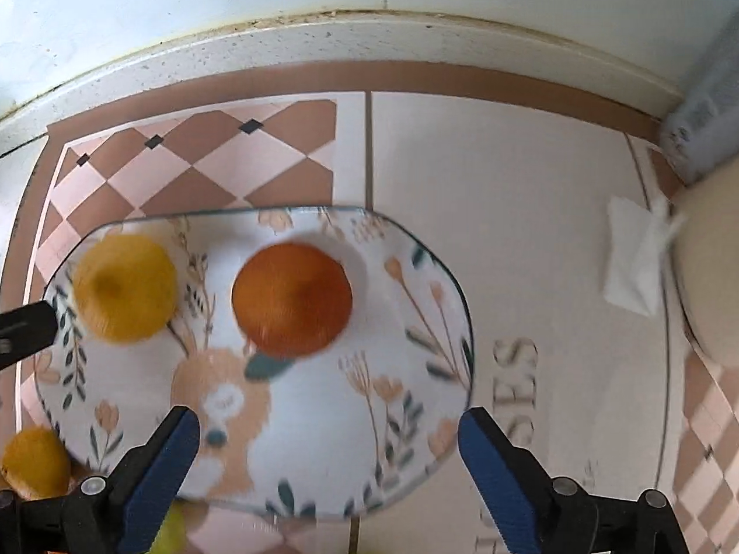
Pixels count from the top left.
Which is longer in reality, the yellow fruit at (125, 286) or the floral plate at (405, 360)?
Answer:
the floral plate
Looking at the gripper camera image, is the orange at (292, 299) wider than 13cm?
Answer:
no
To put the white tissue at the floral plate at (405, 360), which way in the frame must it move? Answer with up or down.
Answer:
down
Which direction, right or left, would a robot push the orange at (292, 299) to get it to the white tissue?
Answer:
right
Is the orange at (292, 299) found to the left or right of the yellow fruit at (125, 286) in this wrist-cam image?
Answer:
right
